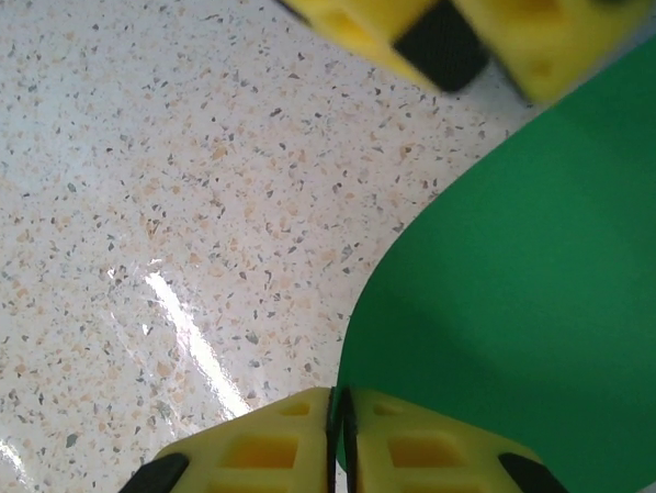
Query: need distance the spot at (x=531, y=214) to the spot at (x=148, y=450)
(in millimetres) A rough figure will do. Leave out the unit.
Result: 139
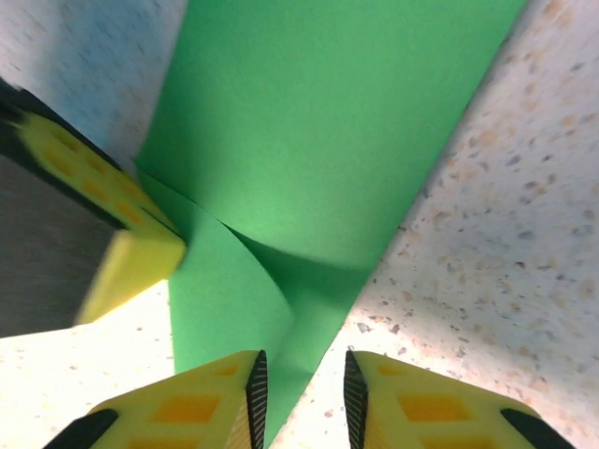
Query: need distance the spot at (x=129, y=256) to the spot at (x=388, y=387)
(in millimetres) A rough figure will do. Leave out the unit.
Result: 80
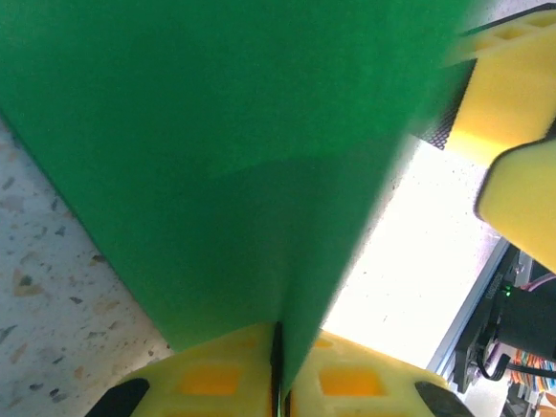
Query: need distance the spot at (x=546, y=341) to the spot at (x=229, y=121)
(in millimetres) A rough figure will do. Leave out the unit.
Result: 417
